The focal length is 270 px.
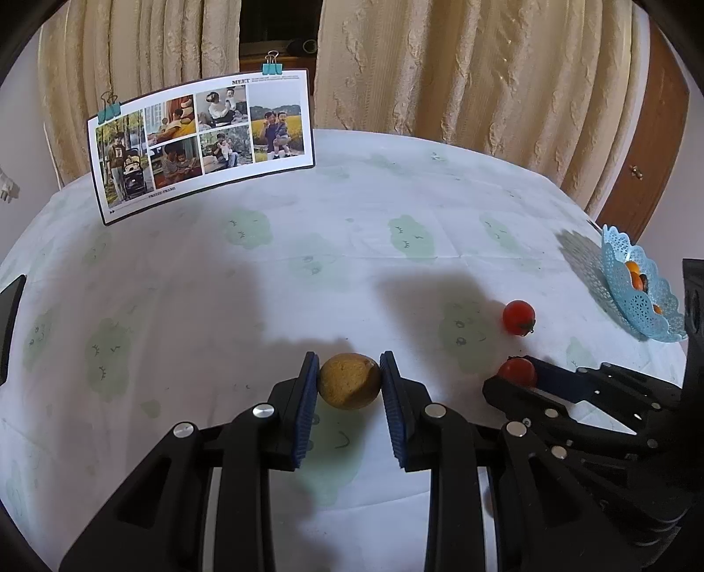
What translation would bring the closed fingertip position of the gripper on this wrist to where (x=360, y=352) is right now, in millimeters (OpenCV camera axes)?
(7, 3, 30)

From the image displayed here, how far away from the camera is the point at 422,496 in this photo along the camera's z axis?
10.4 cm

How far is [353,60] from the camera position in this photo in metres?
0.47

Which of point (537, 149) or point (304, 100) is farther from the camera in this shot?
point (537, 149)

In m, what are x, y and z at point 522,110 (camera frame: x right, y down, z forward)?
(0.553, -0.576, 0.589)

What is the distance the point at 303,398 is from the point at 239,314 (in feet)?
0.33

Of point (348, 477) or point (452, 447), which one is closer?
point (452, 447)

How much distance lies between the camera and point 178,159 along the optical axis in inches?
9.65

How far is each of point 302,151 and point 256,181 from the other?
0.07 meters

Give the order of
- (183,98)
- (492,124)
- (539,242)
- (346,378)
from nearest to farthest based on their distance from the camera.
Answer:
(346,378) → (183,98) → (539,242) → (492,124)

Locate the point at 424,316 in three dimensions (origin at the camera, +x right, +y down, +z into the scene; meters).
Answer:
(0.053, 0.018, 0.184)

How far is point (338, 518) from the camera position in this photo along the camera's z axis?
3.72 inches

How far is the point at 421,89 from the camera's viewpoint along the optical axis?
1.832ft

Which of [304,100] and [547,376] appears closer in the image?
[547,376]

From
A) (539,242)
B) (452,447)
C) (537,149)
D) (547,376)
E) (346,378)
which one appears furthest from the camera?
(537,149)

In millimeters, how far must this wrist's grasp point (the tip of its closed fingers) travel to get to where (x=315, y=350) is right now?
34

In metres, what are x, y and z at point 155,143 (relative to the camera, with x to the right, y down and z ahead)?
(-0.225, -0.171, 0.219)

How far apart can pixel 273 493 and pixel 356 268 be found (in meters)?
0.16

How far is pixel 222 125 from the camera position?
0.831 ft

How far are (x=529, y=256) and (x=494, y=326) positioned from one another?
132mm

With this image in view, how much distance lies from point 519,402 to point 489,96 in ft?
2.52

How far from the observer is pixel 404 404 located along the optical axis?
83 millimetres

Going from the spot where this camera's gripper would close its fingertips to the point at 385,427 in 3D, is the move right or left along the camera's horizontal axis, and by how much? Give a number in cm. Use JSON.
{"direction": "right", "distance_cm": 1.9}

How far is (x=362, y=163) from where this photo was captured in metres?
0.36

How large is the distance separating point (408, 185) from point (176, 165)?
29.0 centimetres

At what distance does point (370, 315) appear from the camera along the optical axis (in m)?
0.18

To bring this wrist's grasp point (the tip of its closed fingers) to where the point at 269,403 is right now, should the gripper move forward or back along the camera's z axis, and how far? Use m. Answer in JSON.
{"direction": "back", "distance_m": 0.048}
